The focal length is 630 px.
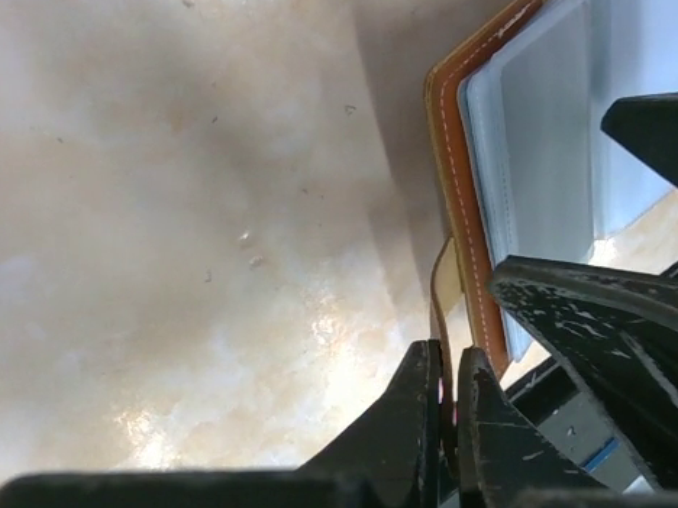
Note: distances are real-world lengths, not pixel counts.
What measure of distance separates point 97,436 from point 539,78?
144mm

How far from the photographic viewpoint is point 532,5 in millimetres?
168

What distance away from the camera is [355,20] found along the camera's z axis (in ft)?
0.487

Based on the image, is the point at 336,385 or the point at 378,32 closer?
the point at 378,32

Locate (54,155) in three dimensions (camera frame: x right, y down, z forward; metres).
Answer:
(-0.052, -0.018, 0.128)

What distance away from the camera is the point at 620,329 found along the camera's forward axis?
12.6cm

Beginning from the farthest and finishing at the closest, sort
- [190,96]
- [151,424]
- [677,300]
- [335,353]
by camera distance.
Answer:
[335,353] > [151,424] > [190,96] > [677,300]

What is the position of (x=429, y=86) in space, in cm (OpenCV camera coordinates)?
(2.2, -3.9, 14.7)

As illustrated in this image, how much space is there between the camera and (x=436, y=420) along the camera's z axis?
3.89 inches

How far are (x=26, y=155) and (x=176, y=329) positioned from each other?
0.050 m

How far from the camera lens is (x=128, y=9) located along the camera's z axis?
12.5 cm

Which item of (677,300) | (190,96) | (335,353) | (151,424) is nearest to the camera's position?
(677,300)

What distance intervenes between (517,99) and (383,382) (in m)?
0.098

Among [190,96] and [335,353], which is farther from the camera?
[335,353]

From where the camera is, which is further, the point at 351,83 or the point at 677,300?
the point at 351,83

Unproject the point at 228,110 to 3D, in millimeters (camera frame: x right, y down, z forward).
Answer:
(-23, -31, 142)

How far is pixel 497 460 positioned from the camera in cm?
7.6

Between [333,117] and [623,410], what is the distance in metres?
0.099

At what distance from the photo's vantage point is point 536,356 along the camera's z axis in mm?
246

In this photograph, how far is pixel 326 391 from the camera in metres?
0.191

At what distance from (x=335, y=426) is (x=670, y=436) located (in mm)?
102

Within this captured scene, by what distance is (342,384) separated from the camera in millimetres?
193

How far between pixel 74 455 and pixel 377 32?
0.122 meters
